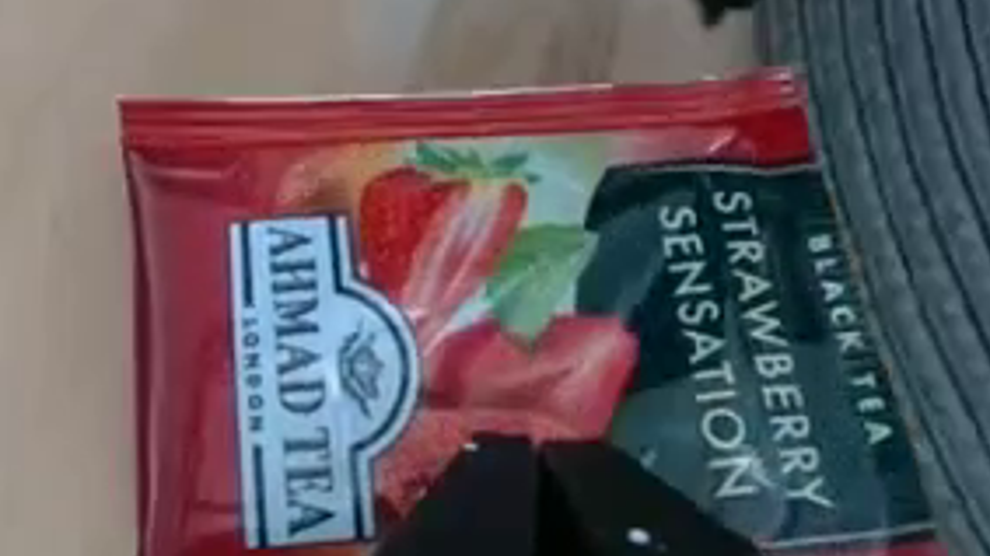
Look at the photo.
Starting above the red strawberry tea sachet near (536, 264), does the gripper need to move right in the image to reach the logo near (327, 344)? Answer: no
If I drag the red strawberry tea sachet near (536, 264) straight toward the logo, which way does it move in the image, left or right? Answer: left
